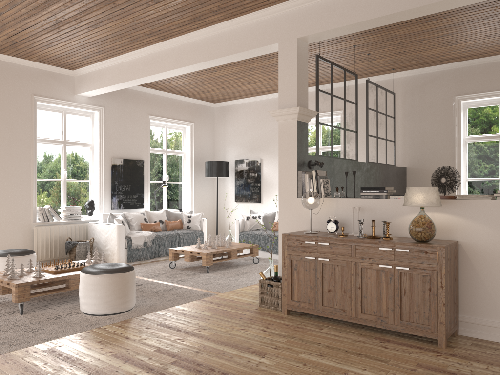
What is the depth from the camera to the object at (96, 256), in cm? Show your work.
Edge pixels: (95, 247), (99, 263)
Actual span across the line of sight ≈ 18.8 cm
Apparent span = √((99 − 95)² + (263 − 247)²) = 16 px
Focal length ≈ 430 px
Depth = focal length × actual span / apparent span = 430 × 18.8 / 16 = 505.2 cm
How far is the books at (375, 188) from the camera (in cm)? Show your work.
Edge pixels: (360, 189), (393, 189)
Actual span across the line of sight ≈ 31.0 cm
Apparent span = 393 − 360 = 33 px
Depth = focal length × actual span / apparent span = 430 × 31.0 / 33 = 403.9 cm
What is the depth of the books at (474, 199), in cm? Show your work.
Edge pixels: (456, 198), (495, 199)
Actual span across the line of sight ≈ 31.0 cm
Apparent span = √((495 − 456)² + (199 − 198)²) = 39 px
Depth = focal length × actual span / apparent span = 430 × 31.0 / 39 = 341.8 cm
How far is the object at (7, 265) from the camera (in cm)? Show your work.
Edge pixels: (9, 253), (4, 275)
Actual span across the line of sight ≈ 22.8 cm
Apparent span = √((9 − 4)² + (275 − 253)²) = 23 px
Depth = focal length × actual span / apparent span = 430 × 22.8 / 23 = 426.3 cm
